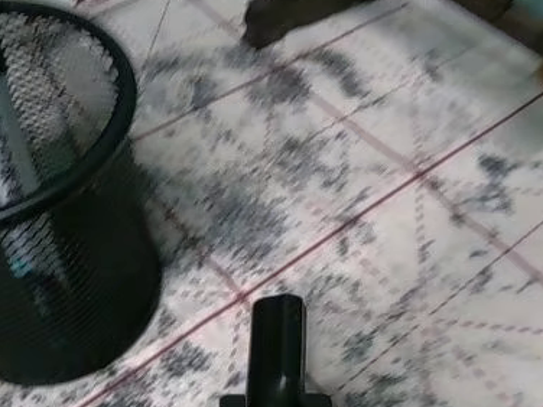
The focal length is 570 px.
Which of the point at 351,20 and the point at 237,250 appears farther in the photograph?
the point at 351,20

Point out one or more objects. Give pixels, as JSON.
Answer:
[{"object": "water-based marker", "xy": [277, 345]}]

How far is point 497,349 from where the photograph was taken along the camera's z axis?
0.210 metres

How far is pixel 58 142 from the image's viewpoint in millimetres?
215

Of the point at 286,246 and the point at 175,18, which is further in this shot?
the point at 175,18

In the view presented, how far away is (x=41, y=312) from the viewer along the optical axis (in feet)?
0.522

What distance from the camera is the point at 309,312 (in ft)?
0.711

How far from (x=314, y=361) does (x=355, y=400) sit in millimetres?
20

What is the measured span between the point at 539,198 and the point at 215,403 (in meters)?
0.167

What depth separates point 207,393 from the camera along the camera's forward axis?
0.641 ft

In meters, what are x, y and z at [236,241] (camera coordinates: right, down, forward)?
(-0.015, 0.016, 0.235)

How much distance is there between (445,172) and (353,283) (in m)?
0.075

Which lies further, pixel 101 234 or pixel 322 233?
pixel 322 233

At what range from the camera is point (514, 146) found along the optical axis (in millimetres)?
274

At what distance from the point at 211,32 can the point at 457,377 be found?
22.0 cm

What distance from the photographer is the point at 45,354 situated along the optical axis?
17.7 cm

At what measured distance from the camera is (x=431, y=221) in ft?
0.805

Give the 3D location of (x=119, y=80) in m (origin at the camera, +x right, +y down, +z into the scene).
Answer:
(-0.041, -0.033, 0.151)
